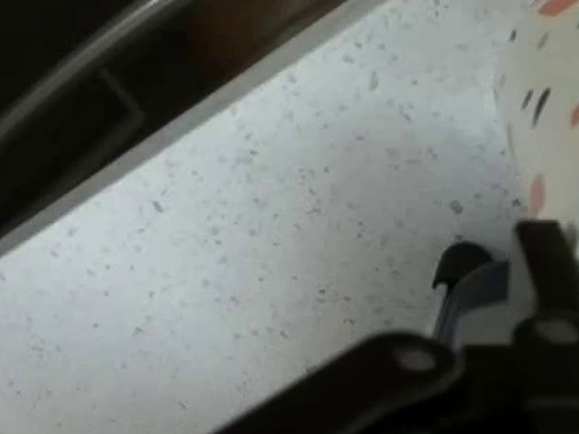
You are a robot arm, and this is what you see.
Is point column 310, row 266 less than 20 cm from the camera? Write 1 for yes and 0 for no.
0
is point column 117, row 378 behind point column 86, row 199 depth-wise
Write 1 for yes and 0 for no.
1
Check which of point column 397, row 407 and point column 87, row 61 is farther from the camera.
point column 87, row 61
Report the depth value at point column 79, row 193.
roughly 42.9 cm
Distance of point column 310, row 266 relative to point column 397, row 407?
roughly 27.0 cm
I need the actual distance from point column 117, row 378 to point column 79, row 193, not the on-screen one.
roughly 9.3 cm
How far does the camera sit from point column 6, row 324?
roughly 47.5 cm
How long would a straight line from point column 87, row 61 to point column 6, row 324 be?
roughly 12.6 cm
